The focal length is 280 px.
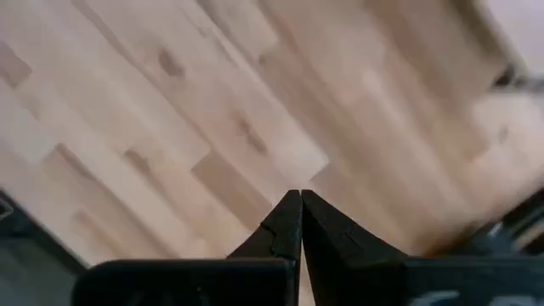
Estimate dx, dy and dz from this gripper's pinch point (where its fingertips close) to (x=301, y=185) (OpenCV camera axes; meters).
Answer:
(0.019, 0.019, 0.227)

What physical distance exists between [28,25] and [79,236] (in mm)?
247

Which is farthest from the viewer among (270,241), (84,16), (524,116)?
(524,116)

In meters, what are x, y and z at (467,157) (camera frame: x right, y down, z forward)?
(0.232, 0.004, 0.333)

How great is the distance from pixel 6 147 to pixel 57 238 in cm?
12.3

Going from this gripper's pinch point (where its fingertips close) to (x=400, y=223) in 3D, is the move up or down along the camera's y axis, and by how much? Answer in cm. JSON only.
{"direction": "down", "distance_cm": 6.8}

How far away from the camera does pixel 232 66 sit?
0.31m

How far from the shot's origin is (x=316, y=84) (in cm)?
31.3

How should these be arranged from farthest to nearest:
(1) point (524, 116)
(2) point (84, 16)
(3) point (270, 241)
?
(1) point (524, 116)
(2) point (84, 16)
(3) point (270, 241)

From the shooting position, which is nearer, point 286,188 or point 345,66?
point 345,66

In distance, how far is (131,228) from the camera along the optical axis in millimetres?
343

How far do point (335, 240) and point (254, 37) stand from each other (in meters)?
0.28

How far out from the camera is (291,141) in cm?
32.5

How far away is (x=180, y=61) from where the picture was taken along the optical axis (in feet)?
1.00

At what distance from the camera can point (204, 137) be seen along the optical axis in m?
0.32

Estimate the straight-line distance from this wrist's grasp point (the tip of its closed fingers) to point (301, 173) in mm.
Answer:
225

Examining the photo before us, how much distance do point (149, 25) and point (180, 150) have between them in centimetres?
13.9

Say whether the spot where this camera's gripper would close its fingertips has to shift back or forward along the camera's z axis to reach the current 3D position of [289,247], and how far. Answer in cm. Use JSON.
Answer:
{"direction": "back", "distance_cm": 4.7}

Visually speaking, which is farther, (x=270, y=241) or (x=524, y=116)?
(x=524, y=116)

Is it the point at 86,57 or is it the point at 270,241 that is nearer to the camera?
the point at 270,241

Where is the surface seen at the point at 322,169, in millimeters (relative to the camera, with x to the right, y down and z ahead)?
(55, 18, 333)

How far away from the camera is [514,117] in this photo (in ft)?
1.06

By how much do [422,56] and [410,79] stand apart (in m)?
0.03

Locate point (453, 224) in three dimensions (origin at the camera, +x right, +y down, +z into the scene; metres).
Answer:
(0.226, 0.090, 0.350)

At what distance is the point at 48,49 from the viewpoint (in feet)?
0.98

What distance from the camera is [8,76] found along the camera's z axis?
304mm

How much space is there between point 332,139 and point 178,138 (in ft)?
0.59
